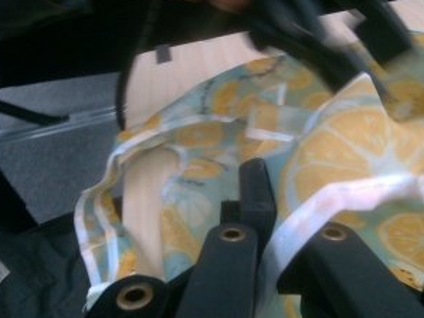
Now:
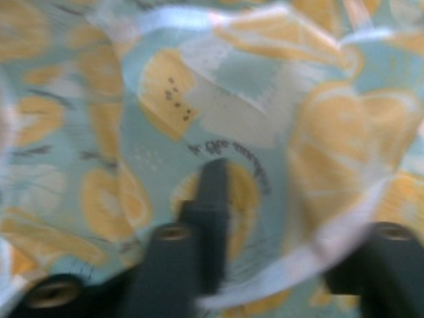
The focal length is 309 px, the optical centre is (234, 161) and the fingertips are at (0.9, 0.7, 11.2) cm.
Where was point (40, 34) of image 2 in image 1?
[218, 137]
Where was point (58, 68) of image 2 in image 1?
[224, 151]
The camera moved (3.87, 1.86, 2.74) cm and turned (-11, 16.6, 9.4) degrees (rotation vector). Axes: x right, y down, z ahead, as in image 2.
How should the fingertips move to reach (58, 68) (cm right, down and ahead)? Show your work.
Same point in image 1: (224, 151)
Lens distortion: small
Without the rotation = (224, 151) rotated by (11, -16.6, -9.4) degrees = (123, 98)
Parallax in x = 123 - 58 = 65 px
Pixels from centre = 123 - 234 = -111 px
Depth = (focal length × move right - pixels from centre × move ahead) / parallax = (309 × 3.87 - (-111) × 2.74) / 65 = (1195.83 - (-304.14)) / 65 = 1499.97 / 65 = 23.1 cm
Right of the camera ≈ -13.3 cm
Down from the camera ≈ -7.0 cm
From the fingertips = (right, down, depth) - fingertips = (-13.3, -7.0, 23.1) - (0.9, 0.7, 11.2) = (-14.2, -7.7, 11.9) cm
Would the fingertips close on that exact spot? no
